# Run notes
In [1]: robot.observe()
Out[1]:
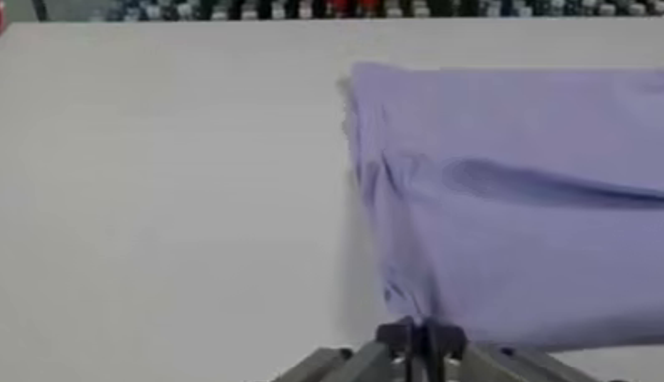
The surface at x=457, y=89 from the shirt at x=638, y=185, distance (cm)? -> 16.7
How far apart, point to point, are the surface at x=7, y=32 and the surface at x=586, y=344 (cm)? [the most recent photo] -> 60.5
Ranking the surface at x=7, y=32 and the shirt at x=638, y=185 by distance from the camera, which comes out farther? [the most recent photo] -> surface at x=7, y=32
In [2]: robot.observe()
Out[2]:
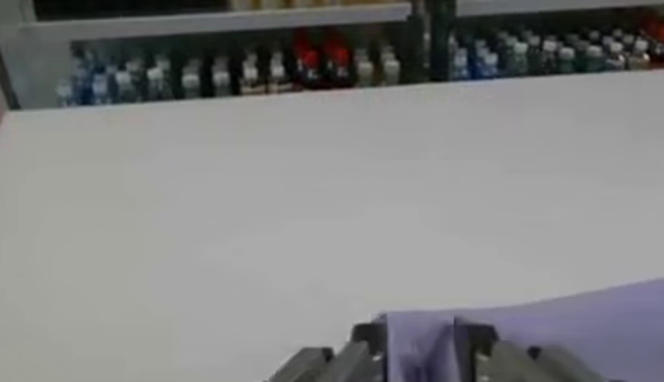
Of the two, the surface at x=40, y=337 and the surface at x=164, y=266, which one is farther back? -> surface at x=164, y=266
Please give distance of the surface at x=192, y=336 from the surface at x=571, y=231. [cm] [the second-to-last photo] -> 19.7
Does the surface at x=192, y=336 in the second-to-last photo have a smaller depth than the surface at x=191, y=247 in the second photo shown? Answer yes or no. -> Yes
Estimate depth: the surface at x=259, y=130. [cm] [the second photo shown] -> 52.6
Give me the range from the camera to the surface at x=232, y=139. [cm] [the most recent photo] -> 51.0
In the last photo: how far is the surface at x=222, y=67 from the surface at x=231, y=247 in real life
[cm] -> 118.6
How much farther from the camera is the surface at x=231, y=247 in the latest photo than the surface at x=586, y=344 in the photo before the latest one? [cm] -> 13.5
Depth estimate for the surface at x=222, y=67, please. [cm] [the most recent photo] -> 147.9
